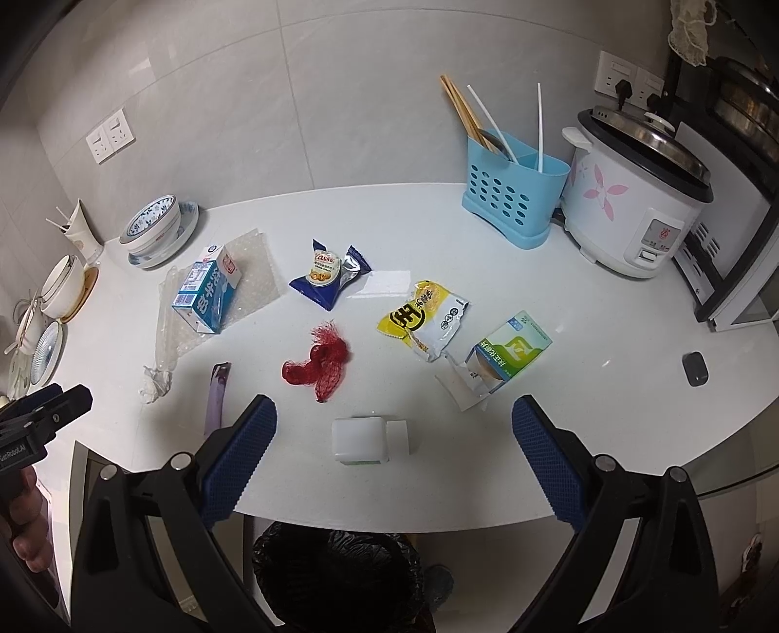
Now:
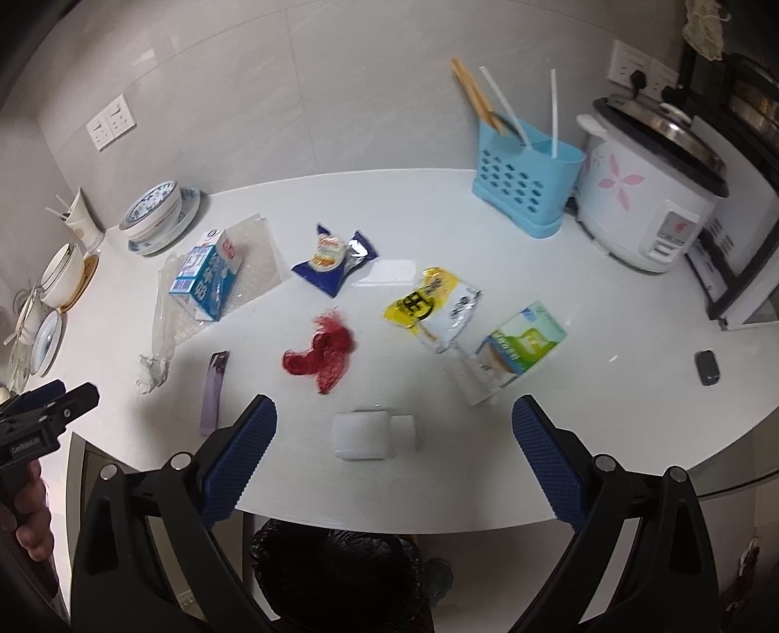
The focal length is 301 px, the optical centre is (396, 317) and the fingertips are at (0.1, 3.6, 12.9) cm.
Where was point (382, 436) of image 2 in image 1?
[378, 440]
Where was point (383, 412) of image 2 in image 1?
[378, 418]
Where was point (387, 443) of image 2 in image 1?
[383, 447]
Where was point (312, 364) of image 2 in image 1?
[311, 374]
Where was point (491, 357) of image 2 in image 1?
[479, 364]
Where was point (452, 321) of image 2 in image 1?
[443, 331]
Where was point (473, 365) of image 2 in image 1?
[463, 373]
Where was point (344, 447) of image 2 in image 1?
[342, 451]
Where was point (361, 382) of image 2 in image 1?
[357, 390]
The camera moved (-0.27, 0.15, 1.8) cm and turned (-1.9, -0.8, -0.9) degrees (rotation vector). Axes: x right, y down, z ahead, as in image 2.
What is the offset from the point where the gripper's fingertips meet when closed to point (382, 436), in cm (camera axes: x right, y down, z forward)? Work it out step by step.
Match in image 1: (378, 440)
Lens distortion: small
Without the rotation = (378, 440) rotated by (1.9, 0.8, 0.9) degrees = (381, 428)
Disparity in y = 428 − 436 = -8 px, too small to triangulate
Depth by eye ≈ 22.9 cm
Right of the camera ≈ -1.2 cm
Down from the camera ≈ 9.6 cm
Offset = (right, down, depth) − fingertips = (-1.2, 9.6, 22.9) − (0.1, 3.6, 12.9) = (-1.3, 6.0, 10.0) cm
Is that point where the fingertips would close? no
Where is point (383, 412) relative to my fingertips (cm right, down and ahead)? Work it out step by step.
Match in image 1: (378, 418)
Lens distortion: small
Without the rotation = (378, 418) rotated by (1.9, 0.8, 0.9) degrees = (381, 407)
Disparity in y = 407 − 412 = -5 px, too small to triangulate
Depth by eye ≈ 24.2 cm
Right of the camera ≈ -1.1 cm
Down from the camera ≈ 7.9 cm
Offset = (right, down, depth) − fingertips = (-1.1, 7.9, 24.2) − (0.1, 3.6, 12.9) = (-1.2, 4.3, 11.3) cm
Is that point where the fingertips would close? no
